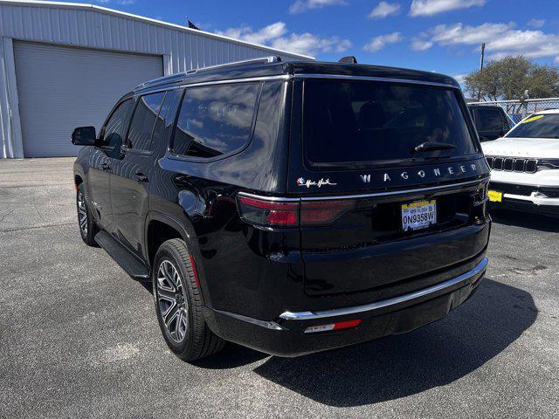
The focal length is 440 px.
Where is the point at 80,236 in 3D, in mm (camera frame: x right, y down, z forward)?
(-2812, 389, 6160)

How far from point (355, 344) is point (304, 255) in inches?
24.2

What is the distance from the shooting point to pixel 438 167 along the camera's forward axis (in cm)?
262

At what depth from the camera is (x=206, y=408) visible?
8.21 ft

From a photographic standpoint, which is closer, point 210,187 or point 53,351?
point 210,187

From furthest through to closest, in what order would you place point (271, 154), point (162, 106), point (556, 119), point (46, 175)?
point (46, 175) → point (556, 119) → point (162, 106) → point (271, 154)

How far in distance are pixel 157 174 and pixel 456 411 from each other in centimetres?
243

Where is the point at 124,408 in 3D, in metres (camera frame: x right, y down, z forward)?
(-0.89, 1.14, 2.49)

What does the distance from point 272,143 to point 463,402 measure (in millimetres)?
1874

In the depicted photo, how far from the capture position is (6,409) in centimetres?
246

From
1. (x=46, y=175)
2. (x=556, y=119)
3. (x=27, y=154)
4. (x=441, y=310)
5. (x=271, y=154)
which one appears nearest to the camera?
(x=271, y=154)

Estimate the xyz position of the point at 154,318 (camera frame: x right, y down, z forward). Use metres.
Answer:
(-1.05, 0.91, 3.65)

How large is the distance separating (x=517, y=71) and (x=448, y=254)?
4987 centimetres

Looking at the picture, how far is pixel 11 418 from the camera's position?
2.40 metres

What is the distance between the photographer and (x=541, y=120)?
25.8 feet

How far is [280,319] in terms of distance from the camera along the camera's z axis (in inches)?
85.2

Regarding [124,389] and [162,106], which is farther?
[162,106]

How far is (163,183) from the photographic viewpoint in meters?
3.00

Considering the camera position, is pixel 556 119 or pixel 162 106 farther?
pixel 556 119

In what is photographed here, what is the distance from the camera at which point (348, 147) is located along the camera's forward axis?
7.61ft

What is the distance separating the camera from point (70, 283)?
4398 millimetres

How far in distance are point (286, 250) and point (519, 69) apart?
167ft

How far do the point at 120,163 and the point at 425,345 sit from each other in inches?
116
